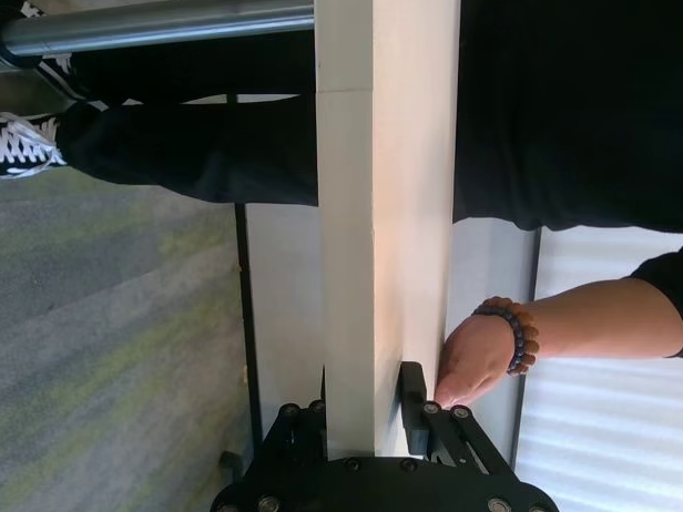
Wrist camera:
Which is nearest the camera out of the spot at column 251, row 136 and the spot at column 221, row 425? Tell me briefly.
It looks like the spot at column 251, row 136 is nearer.
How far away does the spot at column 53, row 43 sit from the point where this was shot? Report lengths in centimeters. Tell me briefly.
I'd estimate 35.0cm.
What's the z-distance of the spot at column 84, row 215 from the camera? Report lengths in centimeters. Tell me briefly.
Somewhere near 94.5cm.
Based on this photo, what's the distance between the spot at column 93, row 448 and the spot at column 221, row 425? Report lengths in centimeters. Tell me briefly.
Estimated: 57.0cm.
